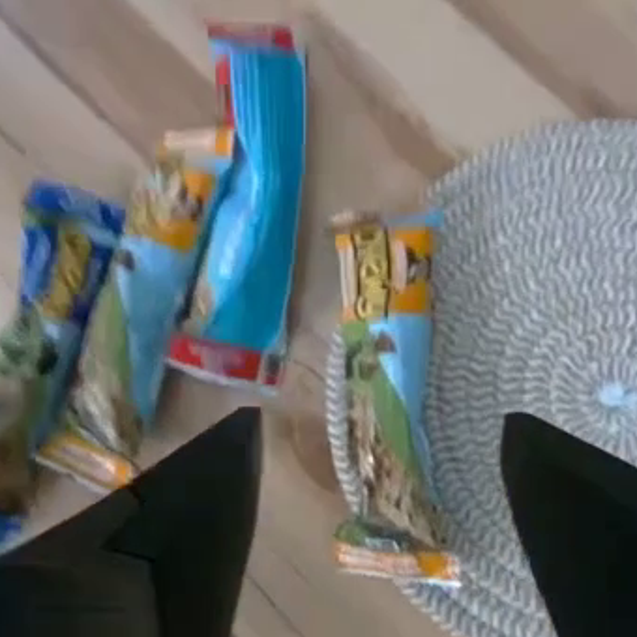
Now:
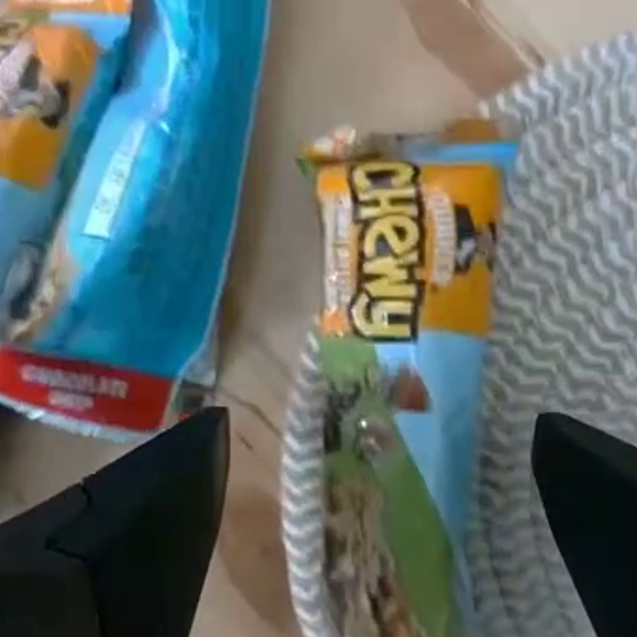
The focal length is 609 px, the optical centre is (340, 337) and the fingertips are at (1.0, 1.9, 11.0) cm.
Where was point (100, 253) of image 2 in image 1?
[226, 286]
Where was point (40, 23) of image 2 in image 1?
[183, 165]
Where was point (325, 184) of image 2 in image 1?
[339, 241]
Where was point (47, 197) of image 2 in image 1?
[193, 257]
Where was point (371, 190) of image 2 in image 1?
[363, 241]
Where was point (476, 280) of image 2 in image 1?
[419, 286]
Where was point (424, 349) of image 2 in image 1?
[392, 322]
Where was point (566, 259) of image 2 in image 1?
[479, 271]
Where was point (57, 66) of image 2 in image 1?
[195, 189]
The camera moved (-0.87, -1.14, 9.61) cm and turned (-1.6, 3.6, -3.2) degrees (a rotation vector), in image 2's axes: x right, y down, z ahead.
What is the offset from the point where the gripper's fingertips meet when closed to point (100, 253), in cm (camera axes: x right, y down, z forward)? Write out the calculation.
Match in image 1: (226, 286)
Lens distortion: small
Corrected for the turn = (226, 286) rotated by (1.6, -3.6, 3.2) degrees = (189, 261)
Disparity in x = 189 - 100 = 89 px
Pixels from centre = 189 - 340 = -151 px
Depth = (focal length * move right - pixels from centre * move ahead) / disparity = (609 * (-0.87) - (-151) * 9.61) / 89 = (-529.83 - (-1451.11)) / 89 = 921.28 / 89 = 10.4 cm
Right of the camera = (x - centre x) * depth / focal length = (100 - 340) * 10.4 / 609 = -4.1 cm
Down from the camera = (y - centre y) * depth / focal length = (253 - 337) * 10.4 / 609 = -1.4 cm
From the fingertips = (right, down, depth) - fingertips = (-4.1, -1.4, 10.4) - (1.0, 1.9, 11.0) = (-5.1, -3.3, -0.6) cm
Would closing now pinch that exact spot? no
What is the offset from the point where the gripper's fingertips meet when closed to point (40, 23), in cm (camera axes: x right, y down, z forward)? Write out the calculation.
Match in image 1: (183, 165)
Lens distortion: small
Corrected for the turn = (183, 165) rotated by (1.6, -3.6, 3.2) degrees = (151, 133)
Disparity in x = 151 - 40 = 111 px
Pixels from centre = 151 - 340 = -189 px
Depth = (focal length * move right - pixels from centre * move ahead) / disparity = (609 * (-0.87) - (-189) * 9.61) / 111 = (-529.83 - (-1816.29)) / 111 = 1286.46 / 111 = 11.6 cm
Right of the camera = (x - centre x) * depth / focal length = (40 - 340) * 11.6 / 609 = -5.7 cm
Down from the camera = (y - centre y) * depth / focal length = (23 - 337) * 11.6 / 609 = -6.0 cm
From the fingertips = (right, down, depth) - fingertips = (-5.7, -6.0, 11.6) - (1.0, 1.9, 11.0) = (-6.7, -7.9, 0.6) cm
Would closing now pinch that exact spot? no
